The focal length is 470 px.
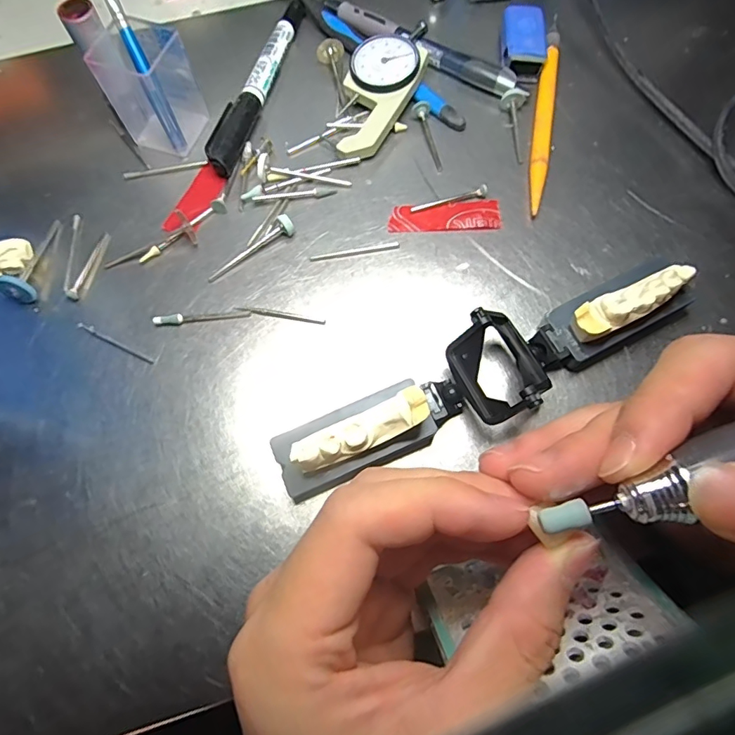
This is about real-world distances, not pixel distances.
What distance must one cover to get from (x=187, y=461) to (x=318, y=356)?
0.071 m

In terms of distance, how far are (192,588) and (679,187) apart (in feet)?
0.970

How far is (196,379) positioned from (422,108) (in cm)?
18.5

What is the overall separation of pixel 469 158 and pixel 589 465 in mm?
187

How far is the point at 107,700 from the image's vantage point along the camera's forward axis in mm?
171

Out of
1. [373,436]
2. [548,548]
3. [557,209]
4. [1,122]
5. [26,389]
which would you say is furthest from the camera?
[1,122]

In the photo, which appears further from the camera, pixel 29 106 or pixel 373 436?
pixel 29 106

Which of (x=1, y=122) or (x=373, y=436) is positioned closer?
(x=373, y=436)

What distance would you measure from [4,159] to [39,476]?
0.181 meters

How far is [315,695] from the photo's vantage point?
10.6cm

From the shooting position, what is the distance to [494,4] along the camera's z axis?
0.291m

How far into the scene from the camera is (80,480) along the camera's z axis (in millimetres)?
194

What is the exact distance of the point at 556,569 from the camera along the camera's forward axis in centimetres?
12.1

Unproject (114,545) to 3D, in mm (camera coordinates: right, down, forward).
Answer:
(-100, 70, 186)

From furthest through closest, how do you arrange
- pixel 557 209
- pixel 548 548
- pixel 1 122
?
pixel 1 122, pixel 557 209, pixel 548 548

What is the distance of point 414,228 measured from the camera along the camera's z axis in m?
0.233

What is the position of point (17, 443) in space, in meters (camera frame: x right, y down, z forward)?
(-0.149, 0.032, 0.201)

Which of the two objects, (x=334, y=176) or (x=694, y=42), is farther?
(x=694, y=42)

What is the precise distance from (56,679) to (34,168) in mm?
246

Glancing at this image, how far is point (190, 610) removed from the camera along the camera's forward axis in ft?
0.588

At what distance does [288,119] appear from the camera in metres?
0.264

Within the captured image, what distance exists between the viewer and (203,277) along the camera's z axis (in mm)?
227

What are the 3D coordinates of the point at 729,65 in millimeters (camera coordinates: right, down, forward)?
(206, -172, 268)
